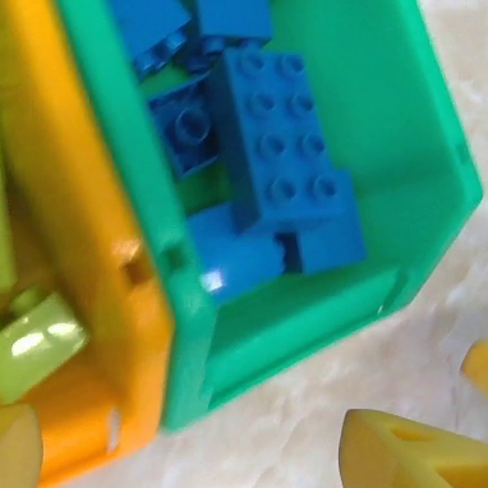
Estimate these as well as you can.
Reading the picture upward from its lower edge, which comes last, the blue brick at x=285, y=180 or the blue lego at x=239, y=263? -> the blue brick
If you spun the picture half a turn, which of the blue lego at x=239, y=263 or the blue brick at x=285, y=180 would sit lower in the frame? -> the blue brick
